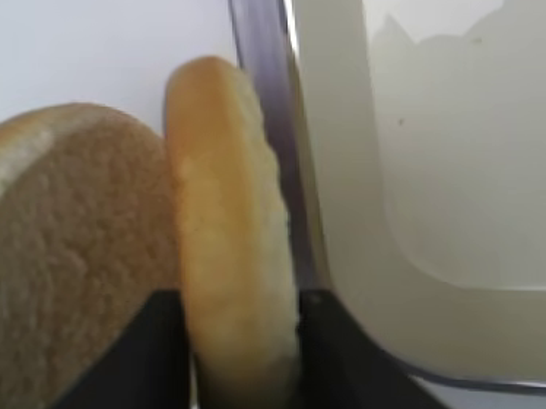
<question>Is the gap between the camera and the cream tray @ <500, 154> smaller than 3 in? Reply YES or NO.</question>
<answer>NO</answer>
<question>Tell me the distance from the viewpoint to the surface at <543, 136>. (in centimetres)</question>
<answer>16 cm</answer>
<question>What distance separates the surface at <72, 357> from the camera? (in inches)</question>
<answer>6 in</answer>
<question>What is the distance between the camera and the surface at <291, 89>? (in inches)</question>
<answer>6 in</answer>
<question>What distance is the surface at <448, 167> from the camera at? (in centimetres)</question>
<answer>16 cm</answer>
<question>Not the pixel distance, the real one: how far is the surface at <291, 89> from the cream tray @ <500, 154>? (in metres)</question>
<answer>0.05 m</answer>
